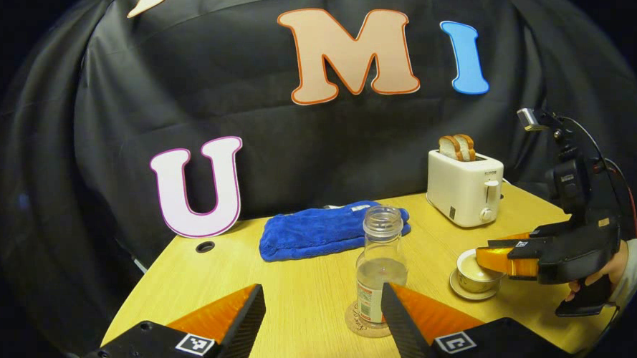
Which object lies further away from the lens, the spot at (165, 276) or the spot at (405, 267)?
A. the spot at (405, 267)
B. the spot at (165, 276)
B.
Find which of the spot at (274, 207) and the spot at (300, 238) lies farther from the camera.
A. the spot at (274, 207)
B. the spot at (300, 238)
A.
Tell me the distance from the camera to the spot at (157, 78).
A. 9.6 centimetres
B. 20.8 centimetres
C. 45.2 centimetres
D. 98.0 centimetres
C.
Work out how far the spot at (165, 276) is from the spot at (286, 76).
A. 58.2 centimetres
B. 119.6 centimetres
A.
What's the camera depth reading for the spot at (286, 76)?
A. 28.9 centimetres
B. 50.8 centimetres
B.
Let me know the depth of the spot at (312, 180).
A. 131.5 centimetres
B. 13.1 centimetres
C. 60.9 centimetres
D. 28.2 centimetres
C.
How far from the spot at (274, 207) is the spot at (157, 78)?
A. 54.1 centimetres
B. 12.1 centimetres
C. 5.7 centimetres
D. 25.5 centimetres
A.
